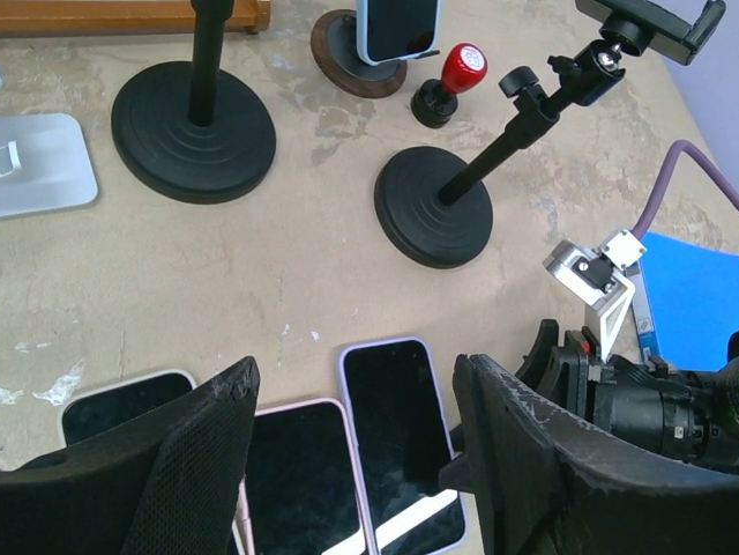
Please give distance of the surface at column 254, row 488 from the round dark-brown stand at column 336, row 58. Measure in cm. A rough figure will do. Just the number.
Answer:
35
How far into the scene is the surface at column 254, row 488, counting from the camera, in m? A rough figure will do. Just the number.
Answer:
0.30
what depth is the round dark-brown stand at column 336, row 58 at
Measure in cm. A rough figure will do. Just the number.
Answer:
44
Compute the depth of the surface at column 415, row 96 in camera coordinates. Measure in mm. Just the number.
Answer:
462
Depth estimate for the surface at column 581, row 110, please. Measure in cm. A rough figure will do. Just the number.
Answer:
57
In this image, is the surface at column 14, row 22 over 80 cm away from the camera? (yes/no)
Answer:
no
